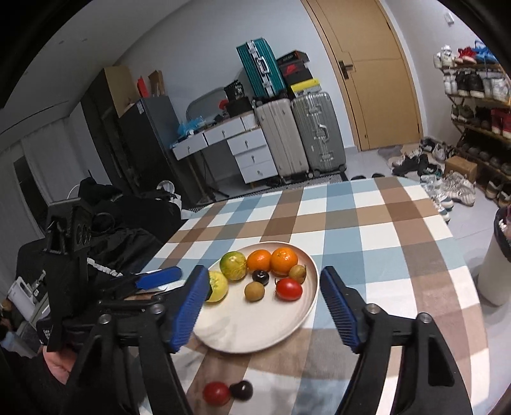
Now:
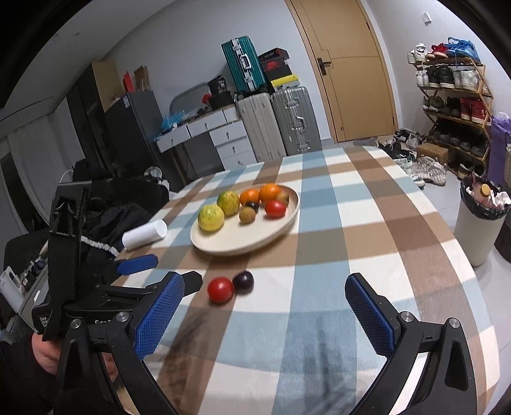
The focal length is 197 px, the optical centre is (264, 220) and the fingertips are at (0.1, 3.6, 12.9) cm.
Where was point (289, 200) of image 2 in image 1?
[307, 273]
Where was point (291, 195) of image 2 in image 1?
[309, 267]
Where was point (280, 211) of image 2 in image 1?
[295, 292]
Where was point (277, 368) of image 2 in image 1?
out of view
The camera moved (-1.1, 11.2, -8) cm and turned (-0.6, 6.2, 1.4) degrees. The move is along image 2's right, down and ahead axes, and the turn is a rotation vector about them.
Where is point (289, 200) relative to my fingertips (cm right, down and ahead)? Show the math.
Match in image 1: (307, 273)
Lens distortion: small
Corrected for the turn = (307, 273) rotated by (0.6, -6.2, -1.4) degrees = (286, 269)
Parallax in y = 269 - 200 = 69 px
Pixels from centre = 269 - 220 = 49 px
Depth = (focal length * move down - pixels from centre * move ahead) / parallax = (197 * 11.2 - 49 * (-8)) / 69 = (2206.4 - (-392)) / 69 = 2598.4 / 69 = 37.7 cm
Right of the camera ≈ 4.9 cm
Down from the camera ≈ -4.0 cm
From the fingertips = (right, down, depth) - fingertips = (4.9, -4.0, 37.7) - (0.1, 3.6, 12.9) = (4.8, -7.6, 24.8) cm
Would the fingertips close on that exact spot? no
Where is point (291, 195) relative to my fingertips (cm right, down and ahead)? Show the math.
Match in image 1: (309, 267)
Lens distortion: small
Corrected for the turn = (309, 267) rotated by (0.6, -6.2, -1.4) degrees = (288, 263)
Parallax in y = 263 - 195 = 68 px
Pixels from centre = 263 - 220 = 43 px
Depth = (focal length * move down - pixels from centre * move ahead) / parallax = (197 * 11.2 - 43 * (-8)) / 68 = (2206.4 - (-344)) / 68 = 2550.4 / 68 = 37.5 cm
Right of the camera ≈ 5.2 cm
Down from the camera ≈ -4.9 cm
From the fingertips = (right, down, depth) - fingertips = (5.2, -4.9, 37.5) - (0.1, 3.6, 12.9) = (5.1, -8.5, 24.6) cm
Would the fingertips close on that exact spot? no
